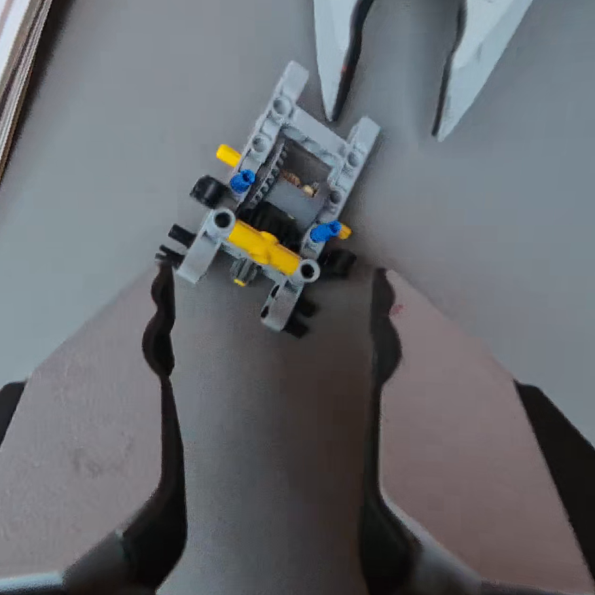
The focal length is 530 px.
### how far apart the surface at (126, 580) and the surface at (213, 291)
122 mm

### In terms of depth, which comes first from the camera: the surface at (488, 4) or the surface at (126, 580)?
The surface at (126, 580).

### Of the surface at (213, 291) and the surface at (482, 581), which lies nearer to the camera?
Pretty sure it's the surface at (482, 581).

